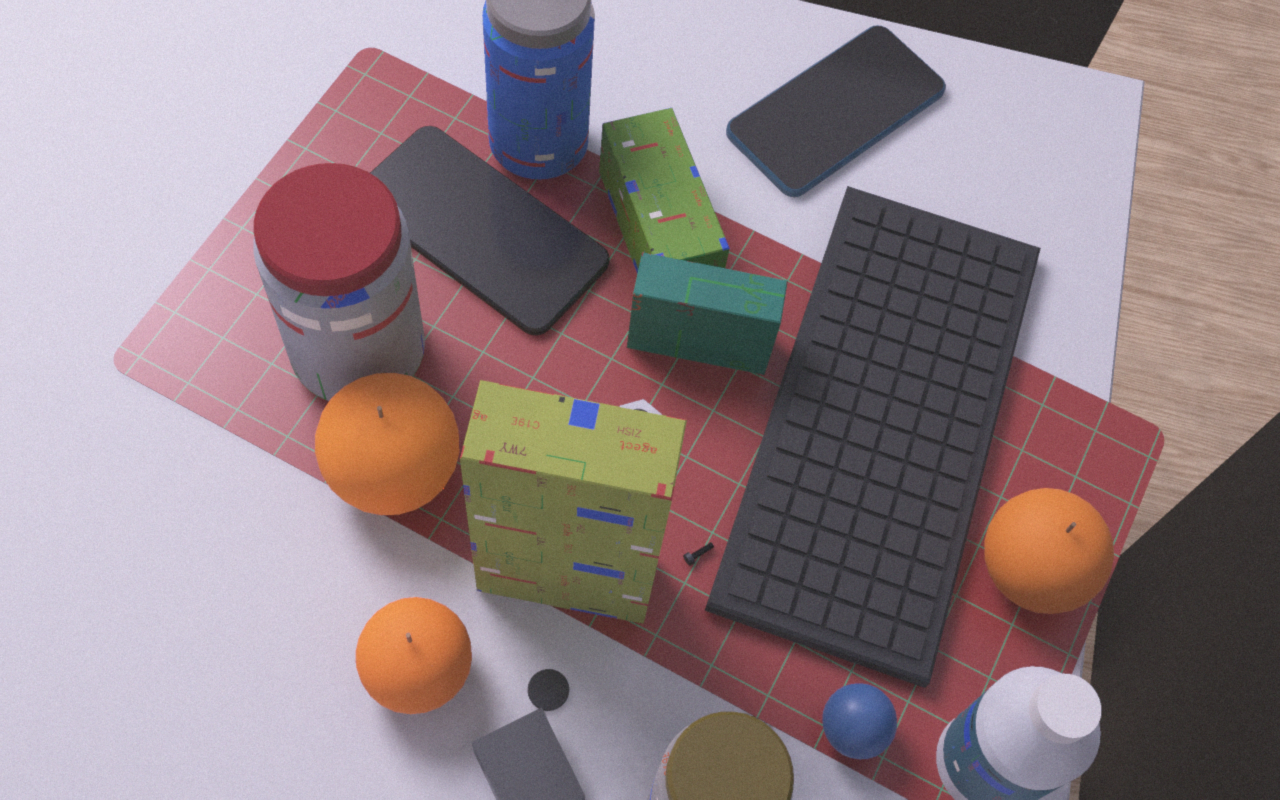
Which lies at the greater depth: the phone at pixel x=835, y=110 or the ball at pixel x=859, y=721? The phone is farther.
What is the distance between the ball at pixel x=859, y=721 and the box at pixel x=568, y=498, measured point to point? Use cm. About 21.4 cm apart.
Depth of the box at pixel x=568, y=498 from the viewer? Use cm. I'd say 64.7 cm.
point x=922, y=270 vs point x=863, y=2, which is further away Point x=863, y=2 is further away.
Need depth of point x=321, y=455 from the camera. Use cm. Approximately 77.2 cm.
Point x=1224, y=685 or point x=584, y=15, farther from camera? Point x=1224, y=685 is more distant.
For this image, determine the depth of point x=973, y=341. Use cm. Maybe 87.4 cm.
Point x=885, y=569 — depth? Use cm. It's about 80.3 cm away.
